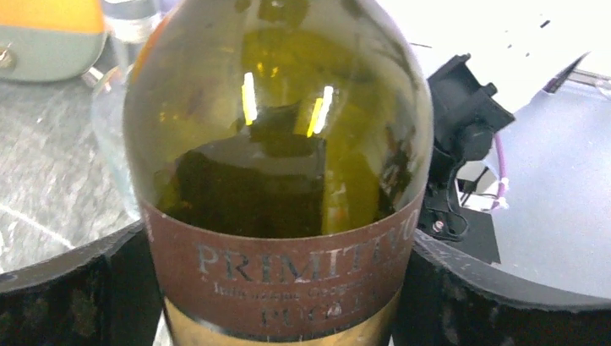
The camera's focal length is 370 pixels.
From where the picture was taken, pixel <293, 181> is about 6.3 centimetres away.
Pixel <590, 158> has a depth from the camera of 56.3 centimetres.
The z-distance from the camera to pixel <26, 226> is 34.2 centimetres.
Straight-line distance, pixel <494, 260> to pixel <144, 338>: 40.6 centimetres.
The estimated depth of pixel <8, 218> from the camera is 34.3 centimetres.
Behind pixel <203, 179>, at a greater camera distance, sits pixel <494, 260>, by 35.4 centimetres.
